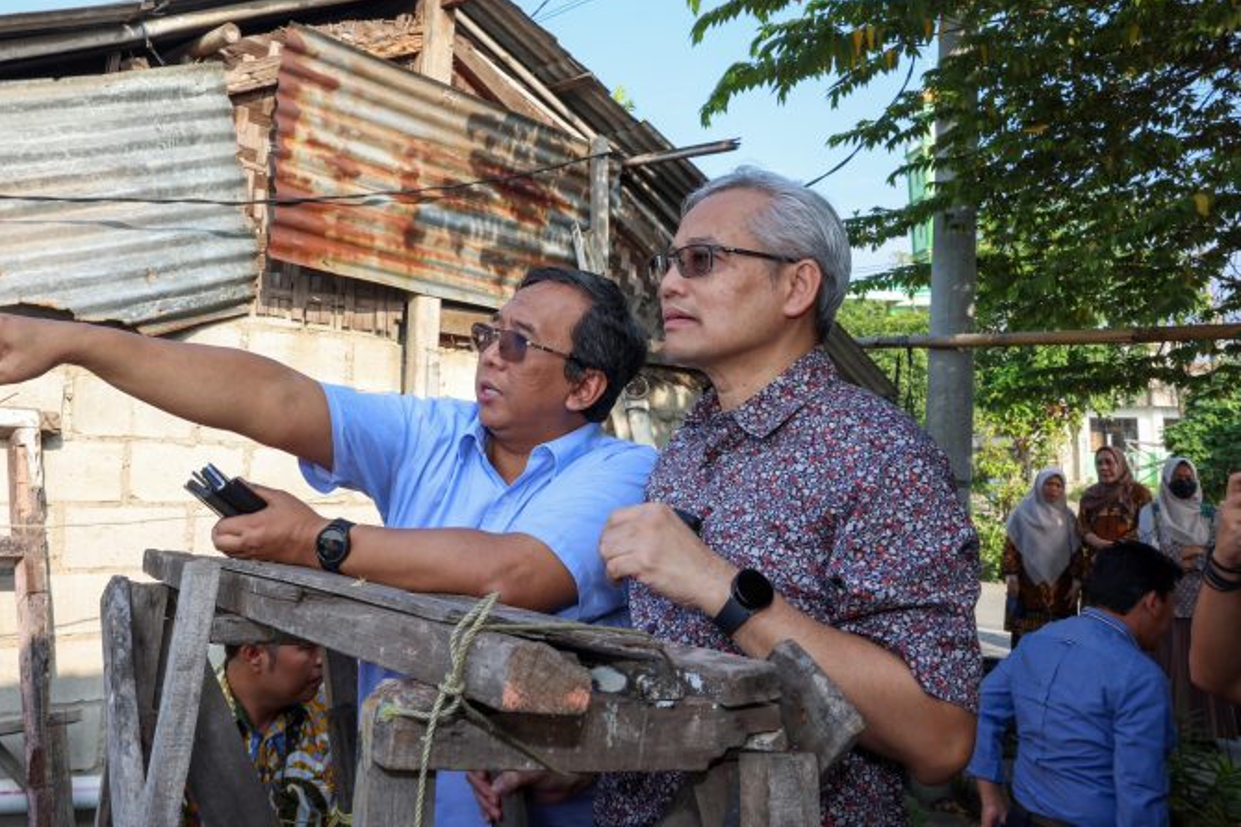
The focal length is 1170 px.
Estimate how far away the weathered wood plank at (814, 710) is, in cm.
135.3
